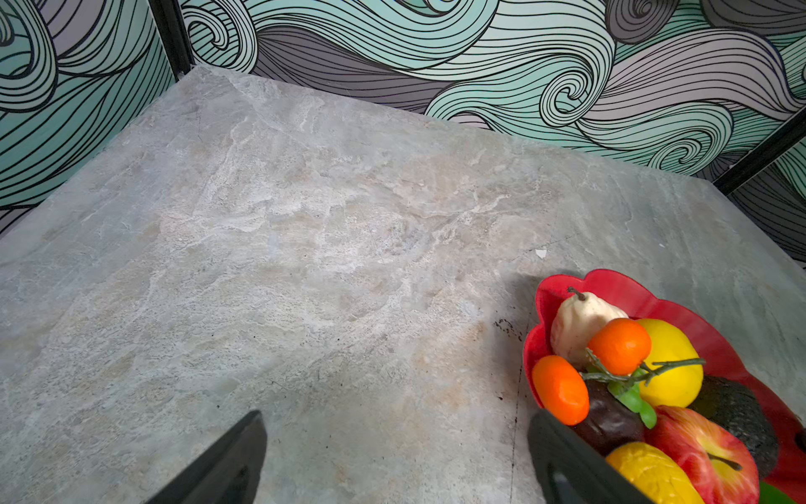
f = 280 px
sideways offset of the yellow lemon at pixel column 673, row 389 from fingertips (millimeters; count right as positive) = +239
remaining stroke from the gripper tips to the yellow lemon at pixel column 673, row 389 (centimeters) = 11
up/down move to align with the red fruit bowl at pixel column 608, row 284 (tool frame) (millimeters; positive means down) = +74
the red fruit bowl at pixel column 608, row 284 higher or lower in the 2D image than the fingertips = higher
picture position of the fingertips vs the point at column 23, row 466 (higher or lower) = higher
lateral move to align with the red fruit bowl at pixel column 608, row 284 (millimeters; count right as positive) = +236
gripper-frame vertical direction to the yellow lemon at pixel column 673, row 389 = down
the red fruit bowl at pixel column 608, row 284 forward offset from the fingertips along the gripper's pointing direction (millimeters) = 201
